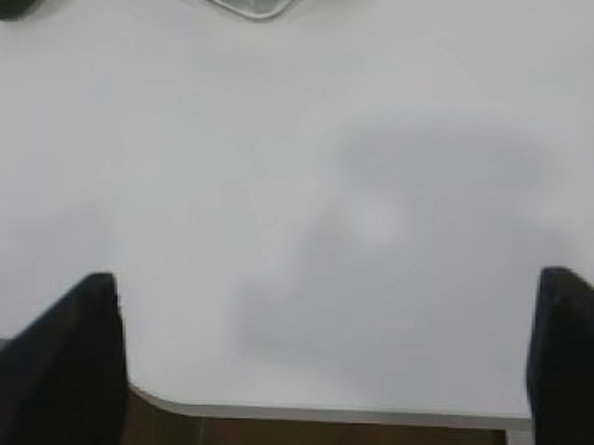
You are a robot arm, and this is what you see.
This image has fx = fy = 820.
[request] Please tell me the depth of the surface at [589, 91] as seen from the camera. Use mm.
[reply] It's roughly 414 millimeters from the lens.
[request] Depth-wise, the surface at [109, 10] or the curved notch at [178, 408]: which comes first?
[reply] Looks like the curved notch at [178, 408].
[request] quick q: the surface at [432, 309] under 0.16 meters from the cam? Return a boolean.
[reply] false
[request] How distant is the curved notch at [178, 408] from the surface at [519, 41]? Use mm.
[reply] About 255 millimeters.
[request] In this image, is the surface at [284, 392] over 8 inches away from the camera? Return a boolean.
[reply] true
